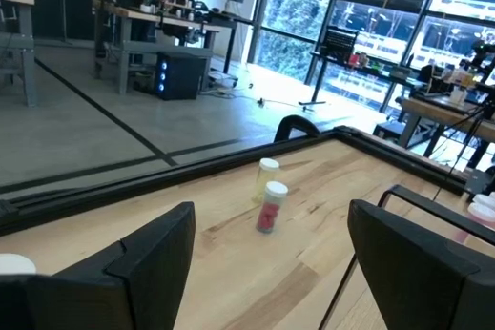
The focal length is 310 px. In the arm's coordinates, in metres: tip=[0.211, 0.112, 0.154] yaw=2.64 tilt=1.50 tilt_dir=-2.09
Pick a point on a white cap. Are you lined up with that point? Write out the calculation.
White cap: at (481, 211)
Spot straight below the gripper: below the picture
Offset right in the picture ≈ 0.298 m
Offset up in the picture ≈ 0.218 m
Picture right, in the arm's axes = (cos(yaw), sin(yaw)) = (cos(2.64), sin(2.64)) = (-0.877, 0.481)
Picture up, in the arm's axes = (-sin(yaw), cos(yaw)) = (-0.481, -0.877)
Move = offset right × picture right + offset up × picture up = 0.298 × (-0.877, 0.481) + 0.218 × (-0.481, -0.877) = (-0.366, -0.048) m
New position = tip + move = (0.211, 0.112) + (-0.366, -0.048) = (-0.155, 0.064) m
Length of the move = √((-0.366)² + (-0.048)²) = 0.369 m
Lined up (within 0.02 m)? 0.369 ≥ 0.02, so no
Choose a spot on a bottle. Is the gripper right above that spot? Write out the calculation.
Bottle: at (277, 191)
Spot straight below the gripper: below the picture
Offset right in the picture ≈ 0.057 m
Offset up in the picture ≈ 0.229 m
Picture right, in the arm's axes = (cos(yaw), sin(yaw)) = (cos(2.64), sin(2.64)) = (-0.877, 0.481)
Picture up, in the arm's axes = (-sin(yaw), cos(yaw)) = (-0.481, -0.877)
Move = offset right × picture right + offset up × picture up = 0.057 × (-0.877, 0.481) + 0.229 × (-0.481, -0.877) = (-0.160, -0.173) m
New position = tip + move = (0.211, 0.112) + (-0.160, -0.173) = (0.051, -0.061) m
Length of the move = √((-0.160)² + (-0.173)²) = 0.236 m
Lined up (within 0.02 m)? 0.236 ≥ 0.02, so no
